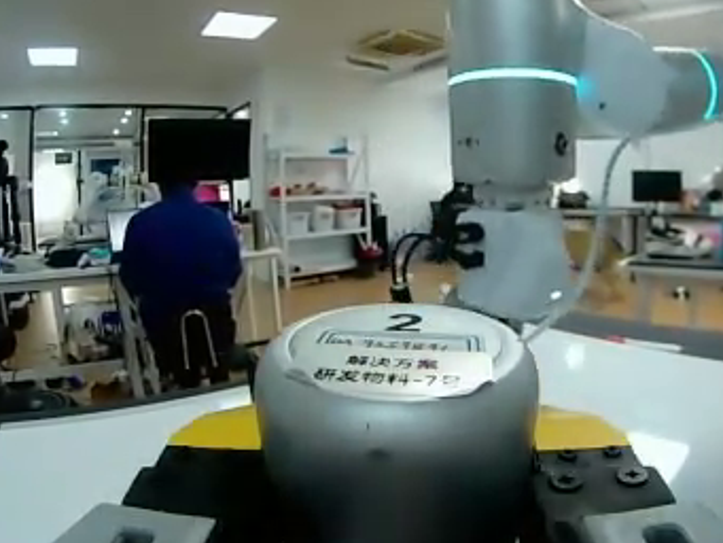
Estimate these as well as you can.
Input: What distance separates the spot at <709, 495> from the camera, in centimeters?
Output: 26.6
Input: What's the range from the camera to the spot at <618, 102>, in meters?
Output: 0.306
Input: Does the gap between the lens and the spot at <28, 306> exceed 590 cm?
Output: No
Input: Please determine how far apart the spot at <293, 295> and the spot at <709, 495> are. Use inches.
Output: 170.8
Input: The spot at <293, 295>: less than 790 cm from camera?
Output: Yes
